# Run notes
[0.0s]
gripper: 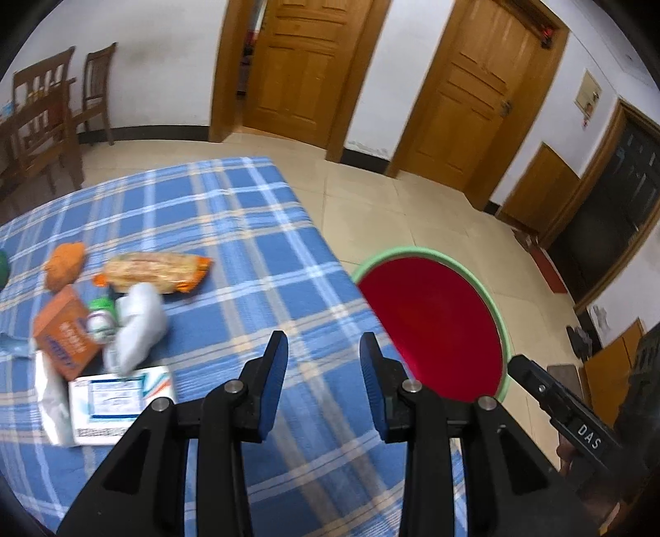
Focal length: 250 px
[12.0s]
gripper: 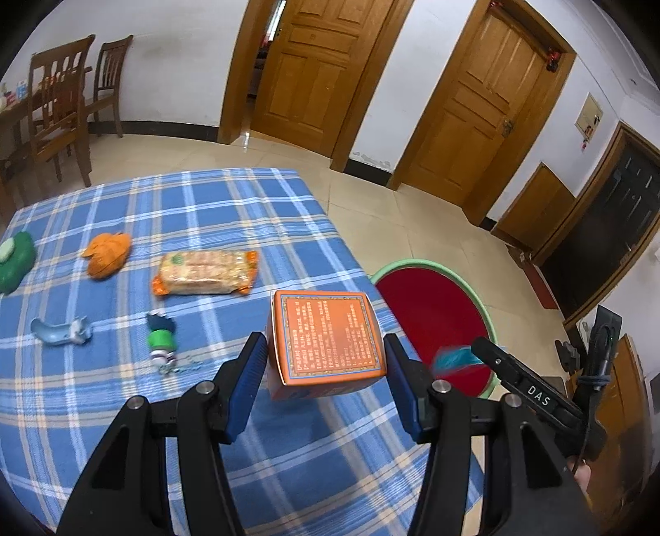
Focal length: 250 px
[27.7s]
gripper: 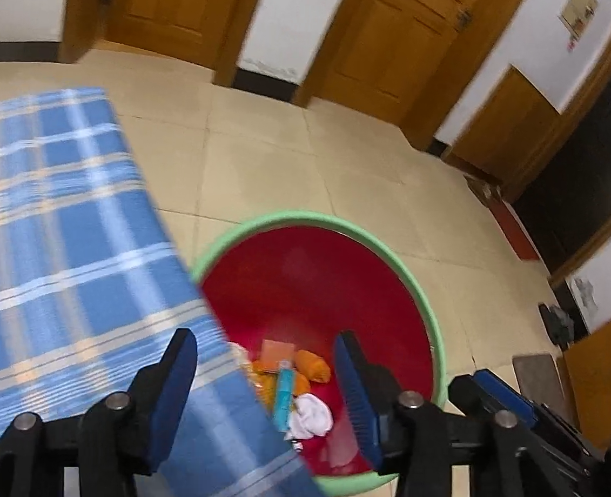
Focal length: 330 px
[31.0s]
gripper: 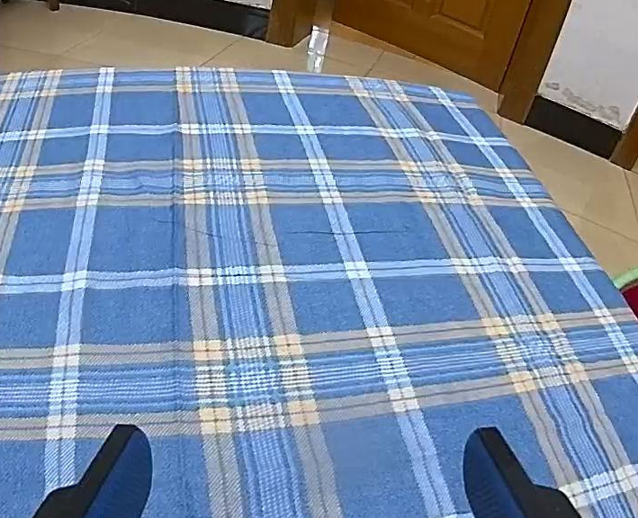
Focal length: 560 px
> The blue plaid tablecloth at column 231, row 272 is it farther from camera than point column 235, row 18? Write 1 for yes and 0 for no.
0
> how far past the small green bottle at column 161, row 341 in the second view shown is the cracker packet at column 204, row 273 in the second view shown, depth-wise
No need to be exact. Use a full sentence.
The cracker packet at column 204, row 273 in the second view shown sits 5 centimetres further back.
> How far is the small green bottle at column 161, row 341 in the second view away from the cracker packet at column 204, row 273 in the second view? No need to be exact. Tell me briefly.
My estimate is 8 centimetres.
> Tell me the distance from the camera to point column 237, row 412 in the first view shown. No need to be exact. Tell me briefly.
7 centimetres.
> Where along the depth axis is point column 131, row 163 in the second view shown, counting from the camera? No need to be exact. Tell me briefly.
Roughly 119 centimetres.
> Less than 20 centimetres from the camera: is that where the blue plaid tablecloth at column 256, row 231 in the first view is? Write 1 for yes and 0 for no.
0
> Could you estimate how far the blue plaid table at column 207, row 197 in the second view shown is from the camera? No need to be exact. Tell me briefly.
It's 31 centimetres away.
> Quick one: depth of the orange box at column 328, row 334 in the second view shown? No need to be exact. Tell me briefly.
10 centimetres.
